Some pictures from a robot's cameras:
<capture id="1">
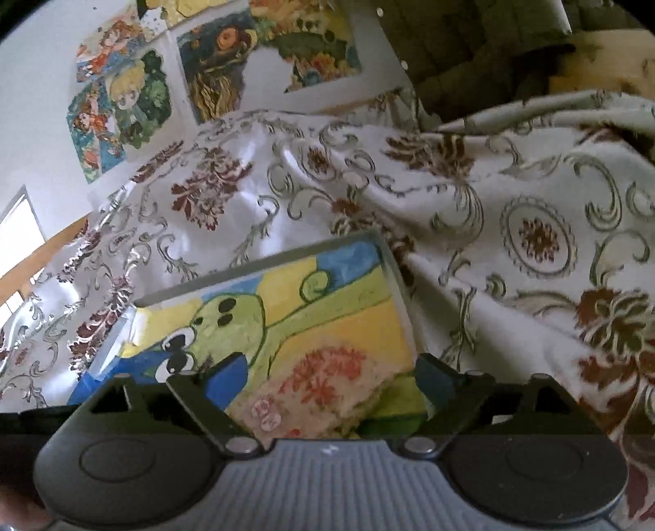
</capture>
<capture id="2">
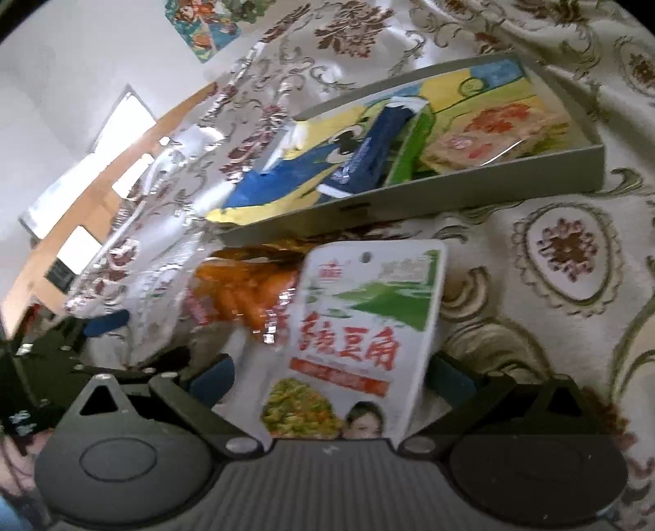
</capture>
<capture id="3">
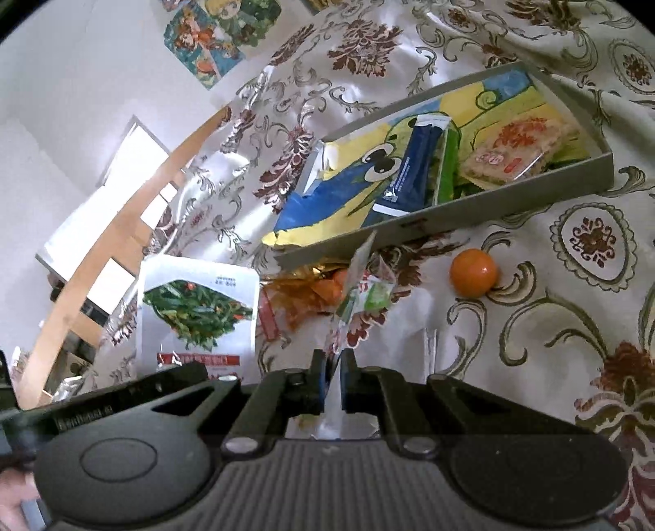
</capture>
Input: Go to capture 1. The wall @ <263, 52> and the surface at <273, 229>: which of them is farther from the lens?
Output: the wall @ <263, 52>
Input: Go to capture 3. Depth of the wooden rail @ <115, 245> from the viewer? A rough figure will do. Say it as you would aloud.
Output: five hundred fifty-two millimetres
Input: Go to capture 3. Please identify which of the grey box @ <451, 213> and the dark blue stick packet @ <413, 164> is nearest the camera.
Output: the grey box
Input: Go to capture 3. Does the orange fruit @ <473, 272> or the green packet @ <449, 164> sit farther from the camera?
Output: the green packet
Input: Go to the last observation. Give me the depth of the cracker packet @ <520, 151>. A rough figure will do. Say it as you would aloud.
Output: two hundred ten millimetres
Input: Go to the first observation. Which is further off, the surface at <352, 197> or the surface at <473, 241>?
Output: the surface at <352, 197>
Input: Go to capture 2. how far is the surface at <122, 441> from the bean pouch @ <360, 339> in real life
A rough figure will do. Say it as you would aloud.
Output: one hundred thirty millimetres
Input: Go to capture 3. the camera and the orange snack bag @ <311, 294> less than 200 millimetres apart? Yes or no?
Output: no
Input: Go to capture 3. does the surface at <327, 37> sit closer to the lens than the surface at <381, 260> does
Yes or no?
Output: no
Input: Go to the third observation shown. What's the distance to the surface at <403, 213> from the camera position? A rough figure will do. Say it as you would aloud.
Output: two hundred seventy-four millimetres
